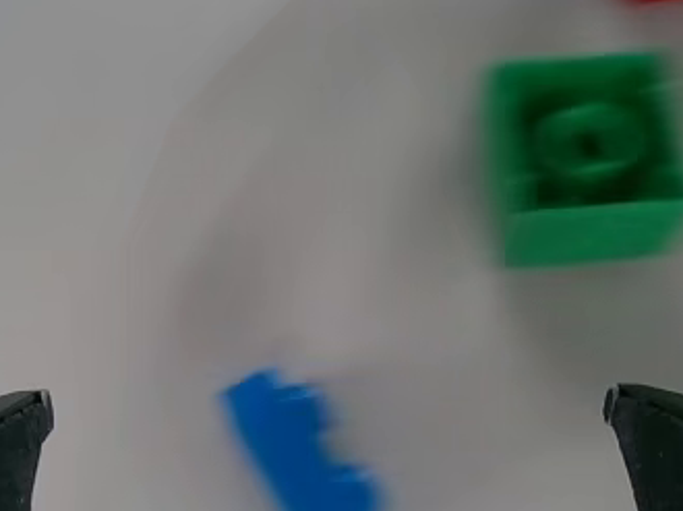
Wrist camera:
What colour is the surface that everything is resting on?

The surface is a pale greyish white.

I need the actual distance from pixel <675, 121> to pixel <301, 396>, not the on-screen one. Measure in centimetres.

10cm.

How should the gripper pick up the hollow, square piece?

Grip it gently by two opposite outer sides.

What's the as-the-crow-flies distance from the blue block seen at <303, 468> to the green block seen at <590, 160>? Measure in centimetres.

9cm.

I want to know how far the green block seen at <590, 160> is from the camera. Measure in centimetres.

18cm.

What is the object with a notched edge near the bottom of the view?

A blue plastic toy brick.

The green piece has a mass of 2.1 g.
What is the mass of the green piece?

The green piece has a mass of 2.1 g.

